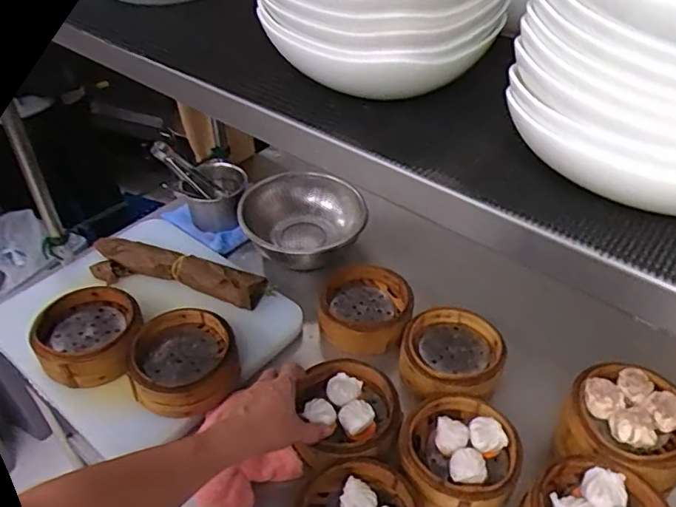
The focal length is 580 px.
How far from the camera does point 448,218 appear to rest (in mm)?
1010

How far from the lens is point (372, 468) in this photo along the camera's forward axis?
2.283 ft

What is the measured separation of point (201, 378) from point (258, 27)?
0.47 metres

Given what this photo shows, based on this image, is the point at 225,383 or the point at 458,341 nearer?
the point at 225,383

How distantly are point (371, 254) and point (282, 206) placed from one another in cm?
19.1

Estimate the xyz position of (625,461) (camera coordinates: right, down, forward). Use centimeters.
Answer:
(32.1, 23.3, 64.9)

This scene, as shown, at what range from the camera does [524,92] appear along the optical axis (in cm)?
31.8

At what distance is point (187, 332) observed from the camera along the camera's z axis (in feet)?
2.73

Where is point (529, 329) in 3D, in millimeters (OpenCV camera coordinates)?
(357, 142, 1080)

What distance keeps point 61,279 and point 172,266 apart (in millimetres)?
192

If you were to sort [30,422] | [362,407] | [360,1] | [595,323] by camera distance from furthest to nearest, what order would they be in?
[30,422] → [595,323] → [362,407] → [360,1]

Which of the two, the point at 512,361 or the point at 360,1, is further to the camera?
the point at 512,361

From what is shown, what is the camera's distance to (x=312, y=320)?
1.00m

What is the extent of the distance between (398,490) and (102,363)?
42.1 centimetres

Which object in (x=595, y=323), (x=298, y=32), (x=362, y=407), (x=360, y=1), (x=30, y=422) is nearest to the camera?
(x=360, y=1)

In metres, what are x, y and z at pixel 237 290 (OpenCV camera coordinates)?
(-0.157, 0.057, 0.902)

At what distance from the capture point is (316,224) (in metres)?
1.08

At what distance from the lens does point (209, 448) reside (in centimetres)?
58.6

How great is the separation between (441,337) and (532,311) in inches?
10.27

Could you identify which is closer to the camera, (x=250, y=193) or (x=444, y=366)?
(x=444, y=366)

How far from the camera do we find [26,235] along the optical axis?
1521 millimetres

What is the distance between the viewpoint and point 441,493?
2.213 feet

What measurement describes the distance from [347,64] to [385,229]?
66.2 cm
